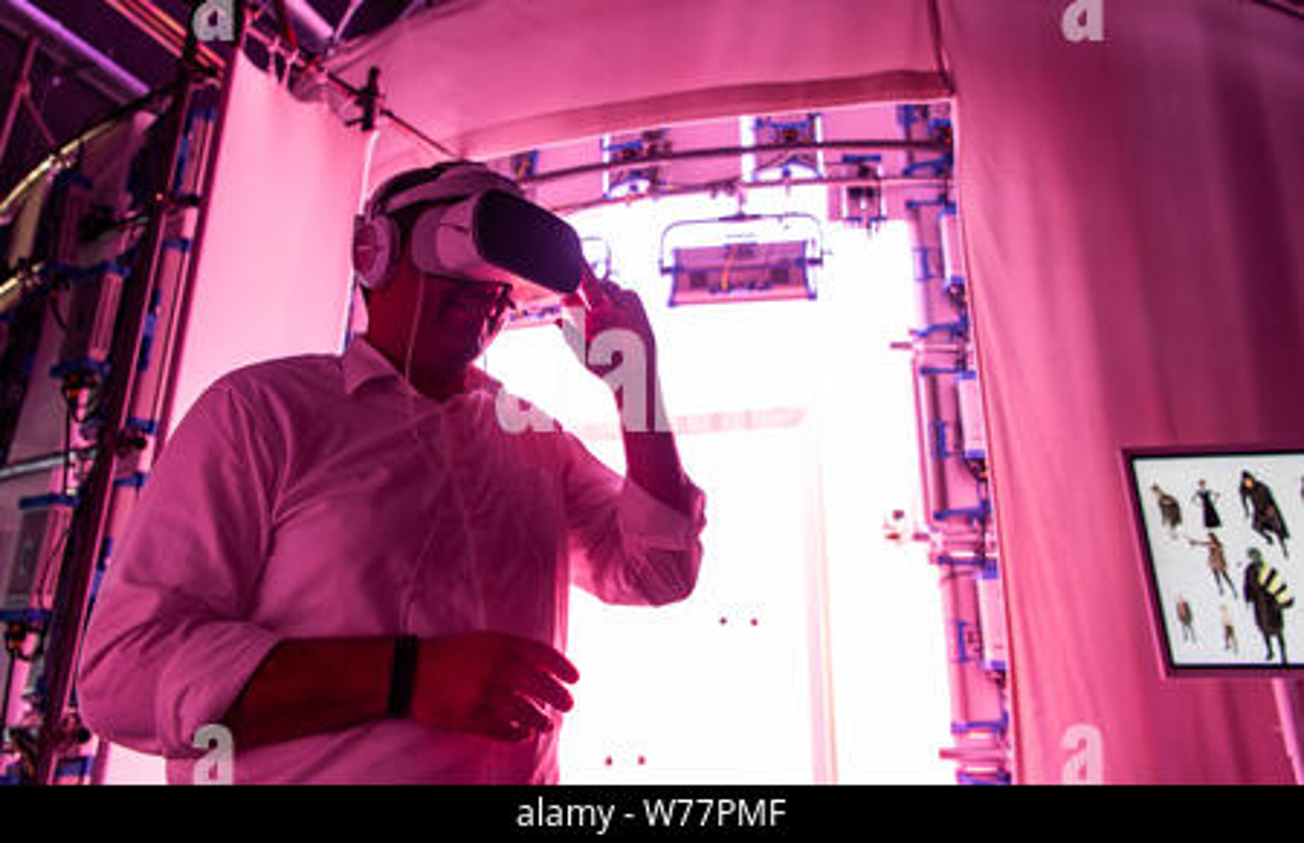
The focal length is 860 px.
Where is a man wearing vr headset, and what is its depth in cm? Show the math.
Pixel: (392, 522)
Opposite edges: (178, 777), (595, 279)
Size in pixels = √((595 − 178)² + (777 − 279)²) = 650 px
Actual size ≈ 66.2 cm
Distance = focal length × actual size / size in pixels = 860 × 66.2 / 650 = 87.6 cm
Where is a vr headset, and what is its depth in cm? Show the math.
Pixel: (470, 236)
Opposite edges: (354, 221), (581, 250)
Size in pixels = √((581 − 354)² + (250 − 221)²) = 229 px
Actual size ≈ 24.8 cm
Distance = focal length × actual size / size in pixels = 860 × 24.8 / 229 = 93.1 cm
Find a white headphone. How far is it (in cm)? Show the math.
Pixel: (383, 207)
Opposite edges: (354, 256), (485, 166)
Size in pixels = √((485 − 354)² + (256 − 166)²) = 159 px
Actual size ≈ 18.9 cm
Distance = focal length × actual size / size in pixels = 860 × 18.9 / 159 = 102.2 cm
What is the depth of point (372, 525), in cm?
86.9
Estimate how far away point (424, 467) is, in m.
0.95
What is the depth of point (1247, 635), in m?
1.23
